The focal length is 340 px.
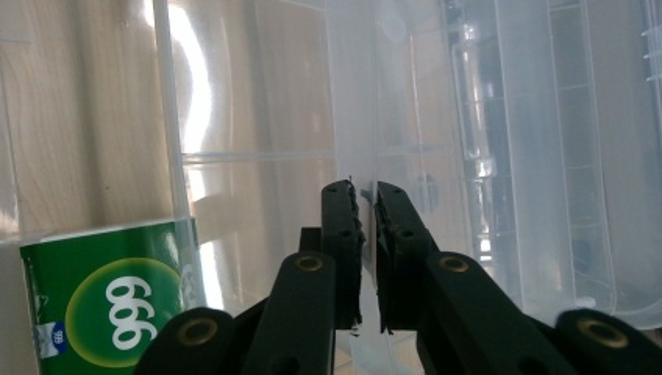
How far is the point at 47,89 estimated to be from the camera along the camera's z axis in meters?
0.217

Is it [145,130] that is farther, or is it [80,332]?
[145,130]

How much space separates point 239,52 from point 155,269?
0.649ft

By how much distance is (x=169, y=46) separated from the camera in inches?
10.25

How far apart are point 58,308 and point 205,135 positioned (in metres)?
0.154

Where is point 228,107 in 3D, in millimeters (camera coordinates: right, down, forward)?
(-85, -68, 284)

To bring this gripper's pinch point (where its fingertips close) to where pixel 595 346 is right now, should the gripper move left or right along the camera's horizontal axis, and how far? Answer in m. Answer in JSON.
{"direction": "right", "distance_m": 0.036}

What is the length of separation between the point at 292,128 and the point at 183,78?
0.101 metres

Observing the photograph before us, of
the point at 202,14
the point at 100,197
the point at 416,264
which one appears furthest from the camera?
the point at 202,14

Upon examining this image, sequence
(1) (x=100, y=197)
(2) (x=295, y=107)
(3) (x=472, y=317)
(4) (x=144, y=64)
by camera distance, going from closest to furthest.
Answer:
1. (3) (x=472, y=317)
2. (1) (x=100, y=197)
3. (4) (x=144, y=64)
4. (2) (x=295, y=107)

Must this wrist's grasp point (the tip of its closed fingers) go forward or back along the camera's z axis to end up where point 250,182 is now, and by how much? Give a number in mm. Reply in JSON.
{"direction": "forward", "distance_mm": 178}

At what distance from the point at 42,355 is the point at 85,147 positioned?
0.130m

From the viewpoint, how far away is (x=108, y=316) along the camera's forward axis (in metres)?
0.167

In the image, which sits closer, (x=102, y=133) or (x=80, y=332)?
(x=80, y=332)

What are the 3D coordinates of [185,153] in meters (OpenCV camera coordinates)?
(-0.112, -0.027, 0.262)

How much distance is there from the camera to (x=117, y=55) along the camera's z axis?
240 millimetres

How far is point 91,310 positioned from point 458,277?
0.573 feet

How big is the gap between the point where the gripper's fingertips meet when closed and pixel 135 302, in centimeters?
13.5

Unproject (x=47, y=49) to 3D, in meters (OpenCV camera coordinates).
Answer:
(-0.182, -0.090, 0.218)

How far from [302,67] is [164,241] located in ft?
0.704

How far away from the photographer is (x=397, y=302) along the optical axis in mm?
85

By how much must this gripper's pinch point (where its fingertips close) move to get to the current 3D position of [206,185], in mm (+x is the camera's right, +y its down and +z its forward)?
(-107, -11, 157)

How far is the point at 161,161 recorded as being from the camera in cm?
25.2

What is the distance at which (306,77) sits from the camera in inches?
13.01

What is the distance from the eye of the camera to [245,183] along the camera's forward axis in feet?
0.945

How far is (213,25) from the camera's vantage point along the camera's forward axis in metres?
0.281
